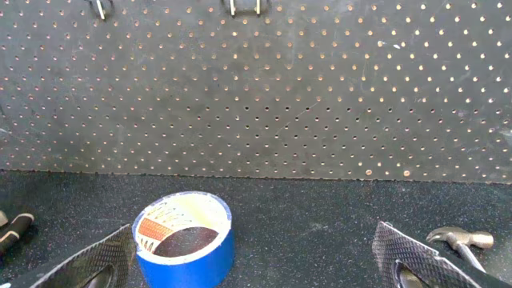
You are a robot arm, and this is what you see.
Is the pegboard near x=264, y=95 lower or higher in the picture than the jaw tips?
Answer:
Higher.
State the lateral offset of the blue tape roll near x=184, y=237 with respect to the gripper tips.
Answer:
Left by 8.1 centimetres.
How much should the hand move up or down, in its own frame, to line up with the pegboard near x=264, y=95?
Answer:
Down by 2.7 centimetres.
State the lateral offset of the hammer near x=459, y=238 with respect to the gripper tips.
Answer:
Right by 20.7 centimetres.
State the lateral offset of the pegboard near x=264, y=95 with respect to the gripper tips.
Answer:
Right by 0.8 centimetres.
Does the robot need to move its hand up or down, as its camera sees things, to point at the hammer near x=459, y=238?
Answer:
Down.
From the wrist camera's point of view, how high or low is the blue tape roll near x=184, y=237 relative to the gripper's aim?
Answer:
Down by 15.3 centimetres.
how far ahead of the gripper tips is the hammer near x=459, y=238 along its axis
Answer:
11.9 centimetres.
